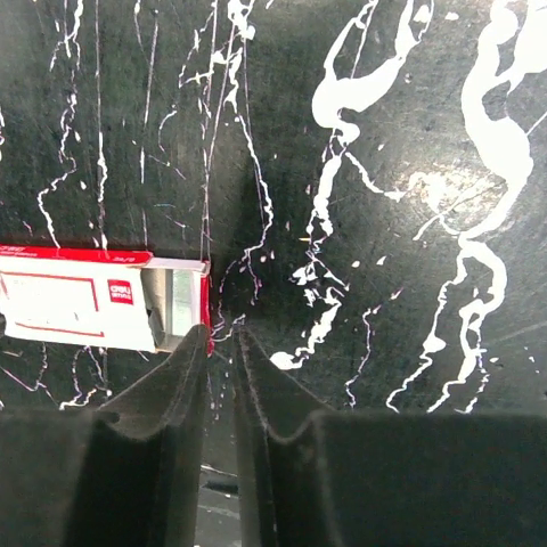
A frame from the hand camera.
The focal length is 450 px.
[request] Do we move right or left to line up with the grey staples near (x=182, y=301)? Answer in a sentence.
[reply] Relative to the end effector, the grey staples near (x=182, y=301) falls on the left.
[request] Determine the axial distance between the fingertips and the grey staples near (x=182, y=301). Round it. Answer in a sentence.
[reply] The grey staples near (x=182, y=301) lies ahead of the gripper tips, along the gripper axis, by 0.02 m.
